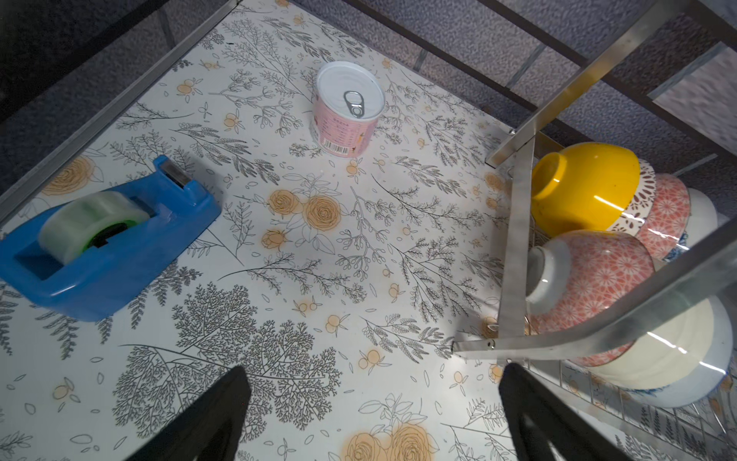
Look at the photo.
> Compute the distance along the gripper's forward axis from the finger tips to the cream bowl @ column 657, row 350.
7.0 cm forward.
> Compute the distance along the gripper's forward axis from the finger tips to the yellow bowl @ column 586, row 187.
18.1 cm forward.
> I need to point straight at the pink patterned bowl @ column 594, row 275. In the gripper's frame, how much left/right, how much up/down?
16.8 cm right, 2.9 cm down.
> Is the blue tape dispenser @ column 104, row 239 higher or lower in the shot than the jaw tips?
Higher.
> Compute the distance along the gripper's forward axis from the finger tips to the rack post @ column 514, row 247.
16.6 cm forward.
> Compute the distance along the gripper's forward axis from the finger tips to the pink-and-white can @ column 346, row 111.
22.0 cm forward.
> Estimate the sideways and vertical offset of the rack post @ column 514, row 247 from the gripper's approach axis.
14.6 cm right, 4.7 cm down.
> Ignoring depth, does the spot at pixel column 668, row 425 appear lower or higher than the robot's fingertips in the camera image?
Lower.
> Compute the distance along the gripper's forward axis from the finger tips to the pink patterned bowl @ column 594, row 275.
9.7 cm forward.
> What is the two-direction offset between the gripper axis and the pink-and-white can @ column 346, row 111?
2.5 cm left, 6.9 cm up.
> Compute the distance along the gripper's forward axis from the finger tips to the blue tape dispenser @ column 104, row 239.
8.5 cm forward.
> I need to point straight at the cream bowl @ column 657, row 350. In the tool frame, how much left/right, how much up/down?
21.1 cm right, 7.3 cm down.
